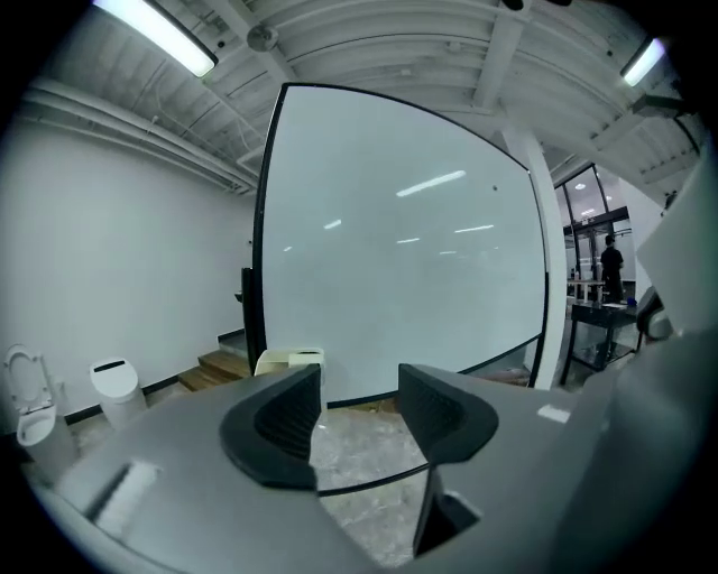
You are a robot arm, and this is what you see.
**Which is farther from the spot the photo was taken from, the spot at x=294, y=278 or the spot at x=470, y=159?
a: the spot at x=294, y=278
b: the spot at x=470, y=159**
b

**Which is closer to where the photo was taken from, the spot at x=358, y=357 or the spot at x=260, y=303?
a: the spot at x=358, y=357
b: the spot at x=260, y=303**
b

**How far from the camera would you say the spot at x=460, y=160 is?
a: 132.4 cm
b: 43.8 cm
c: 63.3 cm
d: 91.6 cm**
b

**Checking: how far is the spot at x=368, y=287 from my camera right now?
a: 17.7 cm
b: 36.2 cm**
b

